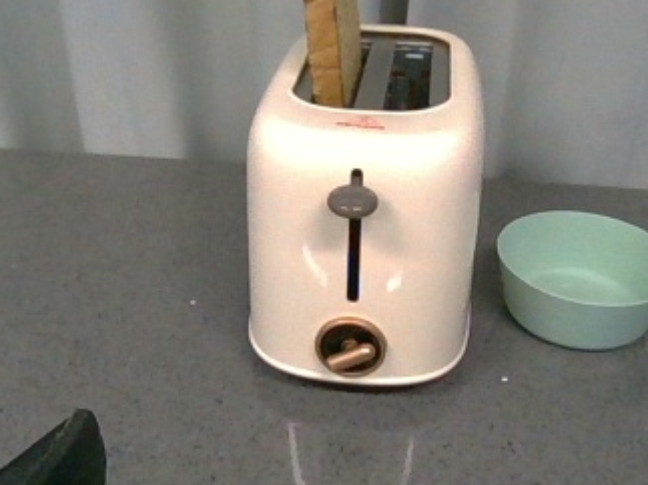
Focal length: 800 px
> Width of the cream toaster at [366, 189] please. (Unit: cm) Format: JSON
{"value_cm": 12.1}
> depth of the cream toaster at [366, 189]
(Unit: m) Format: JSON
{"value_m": 0.383}
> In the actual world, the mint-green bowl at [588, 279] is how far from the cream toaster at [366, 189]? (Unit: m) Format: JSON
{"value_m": 0.269}
